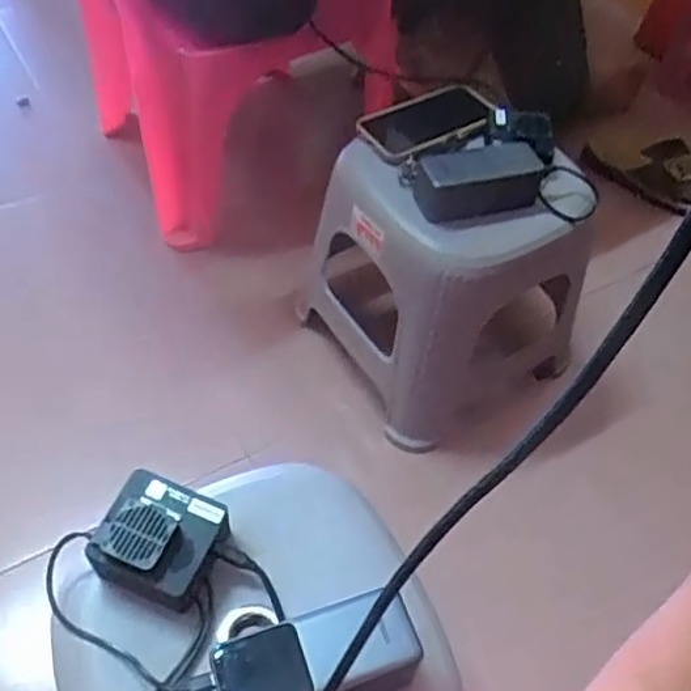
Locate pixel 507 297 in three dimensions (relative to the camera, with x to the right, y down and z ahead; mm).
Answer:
(179, -53, 814)

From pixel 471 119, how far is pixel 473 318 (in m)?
0.25

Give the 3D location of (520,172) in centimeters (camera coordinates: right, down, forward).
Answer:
(18.8, -18.7, 79.2)

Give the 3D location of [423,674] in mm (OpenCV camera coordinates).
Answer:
(53, 225, 502)

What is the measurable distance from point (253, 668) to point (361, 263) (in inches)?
29.50

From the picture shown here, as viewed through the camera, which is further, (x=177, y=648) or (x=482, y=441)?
(x=482, y=441)

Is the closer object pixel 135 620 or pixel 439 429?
pixel 135 620

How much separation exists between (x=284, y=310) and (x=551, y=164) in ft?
1.45

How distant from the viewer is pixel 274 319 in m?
1.06

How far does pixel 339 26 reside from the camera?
1.06m

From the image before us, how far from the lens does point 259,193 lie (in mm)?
1414

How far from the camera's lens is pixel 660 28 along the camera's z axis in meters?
1.39

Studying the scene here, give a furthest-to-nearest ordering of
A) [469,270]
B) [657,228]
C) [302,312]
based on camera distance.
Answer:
[657,228] > [302,312] > [469,270]

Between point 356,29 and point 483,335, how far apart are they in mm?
554

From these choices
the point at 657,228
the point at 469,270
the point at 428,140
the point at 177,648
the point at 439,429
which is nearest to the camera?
the point at 177,648

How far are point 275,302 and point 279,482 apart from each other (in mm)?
512

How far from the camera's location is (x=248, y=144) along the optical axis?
1248mm

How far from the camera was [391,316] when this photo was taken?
3.712 feet

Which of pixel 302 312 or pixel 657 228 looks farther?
pixel 657 228

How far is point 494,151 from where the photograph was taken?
792mm

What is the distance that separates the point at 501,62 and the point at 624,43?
0.48 m

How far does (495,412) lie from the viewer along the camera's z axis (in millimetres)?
987

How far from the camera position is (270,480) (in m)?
0.59
